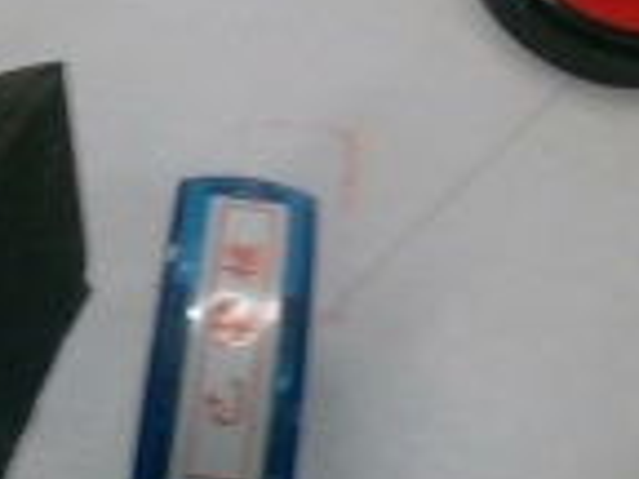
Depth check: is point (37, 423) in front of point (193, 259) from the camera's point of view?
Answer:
No.
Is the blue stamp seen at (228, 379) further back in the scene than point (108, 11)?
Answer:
No.
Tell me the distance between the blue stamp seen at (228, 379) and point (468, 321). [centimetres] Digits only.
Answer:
7.9
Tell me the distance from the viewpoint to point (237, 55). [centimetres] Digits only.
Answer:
20.5
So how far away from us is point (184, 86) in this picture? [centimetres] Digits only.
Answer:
20.0
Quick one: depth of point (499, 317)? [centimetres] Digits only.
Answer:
18.5
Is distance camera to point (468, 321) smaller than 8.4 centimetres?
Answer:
No.
